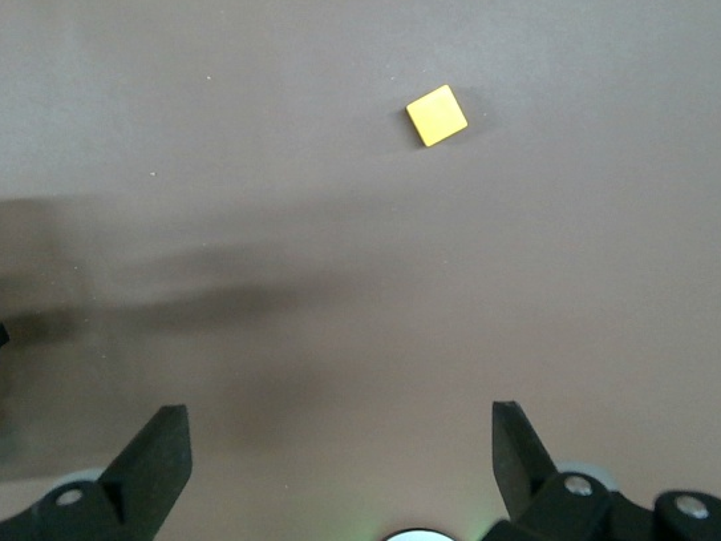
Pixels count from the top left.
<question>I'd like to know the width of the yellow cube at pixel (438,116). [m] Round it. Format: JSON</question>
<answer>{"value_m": 0.05}</answer>
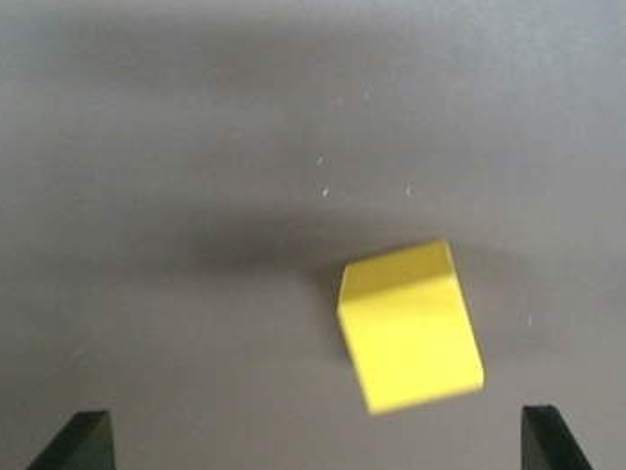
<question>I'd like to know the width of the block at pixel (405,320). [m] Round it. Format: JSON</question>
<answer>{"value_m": 0.05}</answer>
